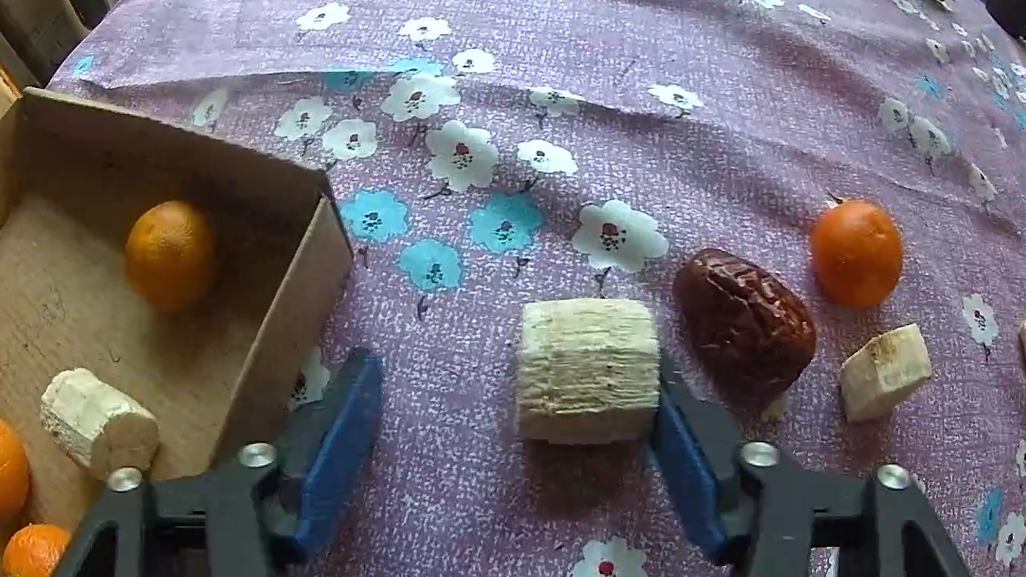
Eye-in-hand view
Prompt: Suppose something hits the pale sugarcane chunk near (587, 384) on the side opposite the dried red date. Does the pale sugarcane chunk move left or right in the image?
Response: Right

Prompt: If the dried red date were knocked straight sideways toward the closer of the photo's left and right edges, which edge would it head for, left or right?
Response: Right

